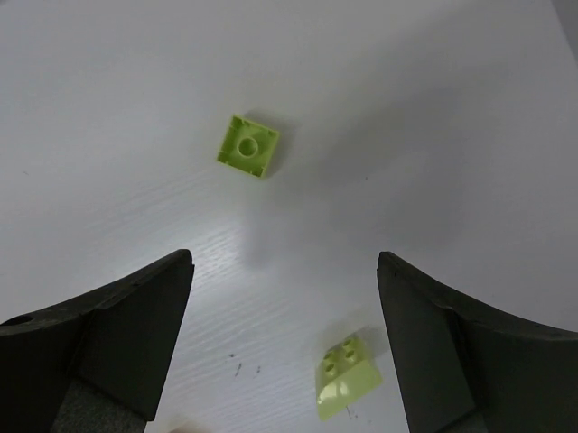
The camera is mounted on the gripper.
the lime-green brick at (249, 143) real width: 3 centimeters
sensor-to-lime-green brick at (249, 143) distance: 22 centimeters
